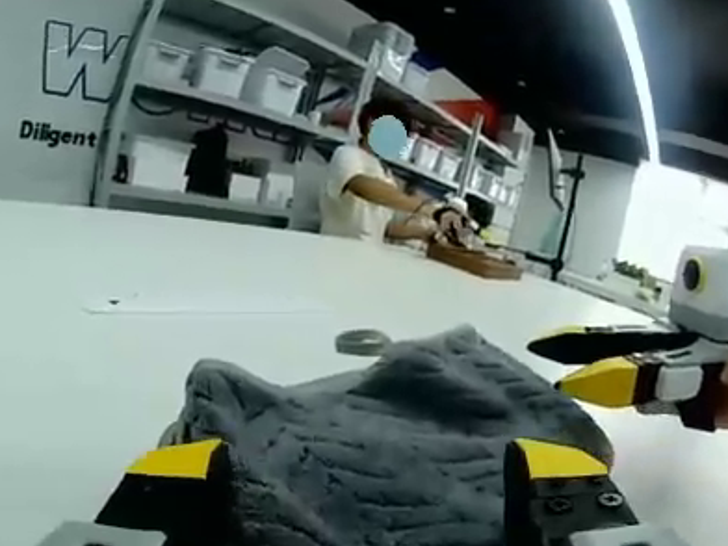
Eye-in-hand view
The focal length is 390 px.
the spot at pixel (667, 69) depth value (metres)	2.43
lens-to-spot at pixel (663, 344) distance (metres)	0.24
camera depth of the spot at pixel (413, 238) (metres)	1.50
farther one between the spot at pixel (238, 160) and the spot at pixel (688, 314)	spot at pixel (238, 160)
3D distance between the spot at pixel (663, 344) and the spot at pixel (667, 69) (metres)	3.87
